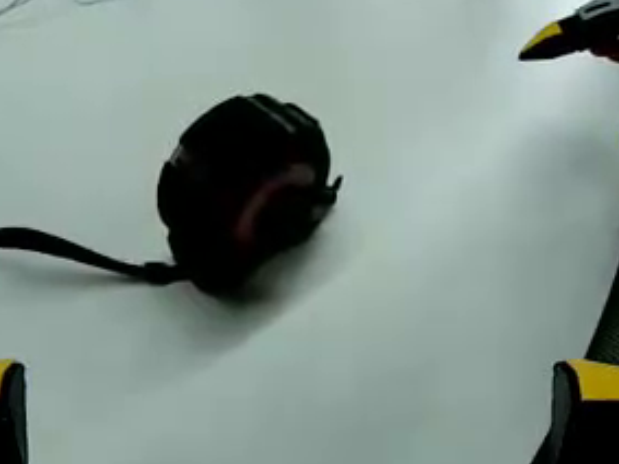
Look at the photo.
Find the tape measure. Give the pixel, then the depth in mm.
x=248, y=189, 188 millimeters

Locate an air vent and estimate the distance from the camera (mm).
I can't tell, because I don't see any air vent.

